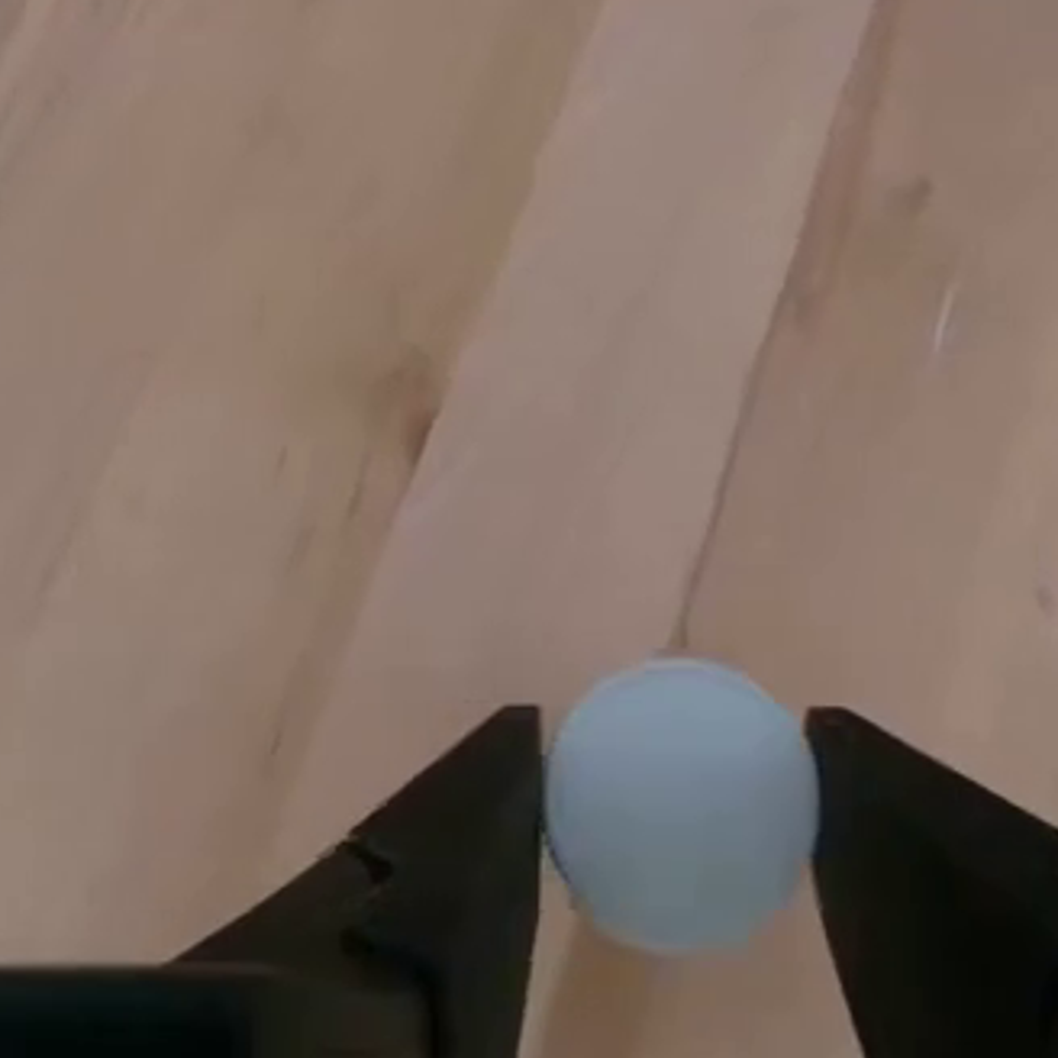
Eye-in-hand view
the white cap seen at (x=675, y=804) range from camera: 8.7 centimetres
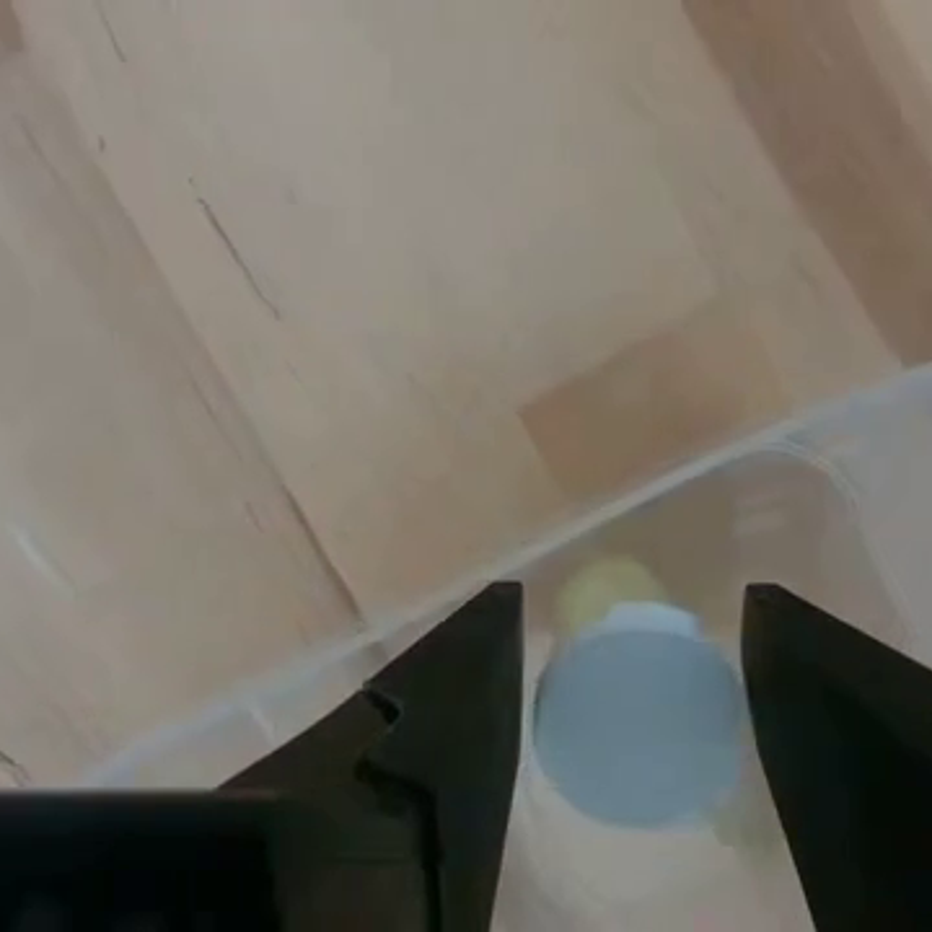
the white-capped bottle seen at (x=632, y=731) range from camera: 9.7 centimetres
